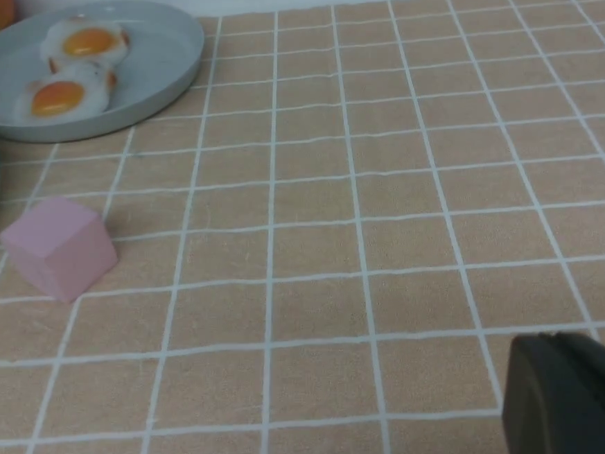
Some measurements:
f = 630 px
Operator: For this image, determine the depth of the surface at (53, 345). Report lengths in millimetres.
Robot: 296 millimetres
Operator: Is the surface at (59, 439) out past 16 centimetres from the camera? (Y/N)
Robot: Y
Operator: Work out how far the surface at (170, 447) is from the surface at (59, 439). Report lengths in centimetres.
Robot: 4.8 centimetres
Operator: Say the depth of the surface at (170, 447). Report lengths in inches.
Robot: 10.0 inches
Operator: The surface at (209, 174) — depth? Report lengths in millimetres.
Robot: 382 millimetres
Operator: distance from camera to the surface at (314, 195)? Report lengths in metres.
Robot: 0.359 metres
